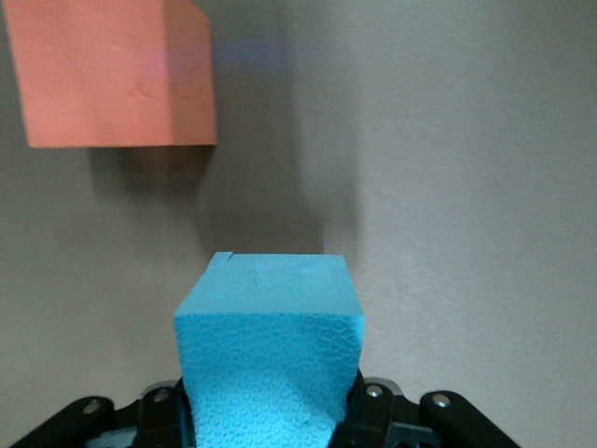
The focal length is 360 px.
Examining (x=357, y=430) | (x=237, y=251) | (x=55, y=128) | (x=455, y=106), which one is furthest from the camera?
(x=237, y=251)

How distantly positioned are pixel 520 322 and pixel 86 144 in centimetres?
23.1

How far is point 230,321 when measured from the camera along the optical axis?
0.361 ft

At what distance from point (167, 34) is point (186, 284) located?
132 mm

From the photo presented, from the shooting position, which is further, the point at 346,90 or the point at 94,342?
the point at 94,342

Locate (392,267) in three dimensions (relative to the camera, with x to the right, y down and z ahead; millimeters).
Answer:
(51, 23, 200)

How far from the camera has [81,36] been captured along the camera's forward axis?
0.421 feet

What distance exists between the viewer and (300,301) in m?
0.118

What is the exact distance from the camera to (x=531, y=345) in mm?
203

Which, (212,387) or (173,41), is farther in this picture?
(173,41)

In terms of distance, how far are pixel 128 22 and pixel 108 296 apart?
154 mm

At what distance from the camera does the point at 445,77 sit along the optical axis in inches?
7.11

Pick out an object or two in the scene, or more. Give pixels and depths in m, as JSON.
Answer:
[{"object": "light blue block", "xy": [270, 350], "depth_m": 0.114}]

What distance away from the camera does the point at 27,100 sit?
13.4 centimetres

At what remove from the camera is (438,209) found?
0.193 metres

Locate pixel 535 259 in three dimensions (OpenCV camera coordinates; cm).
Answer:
(12.6, 1.9, 19.2)

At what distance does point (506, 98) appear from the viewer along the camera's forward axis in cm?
18.0

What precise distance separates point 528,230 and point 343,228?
3.87 inches
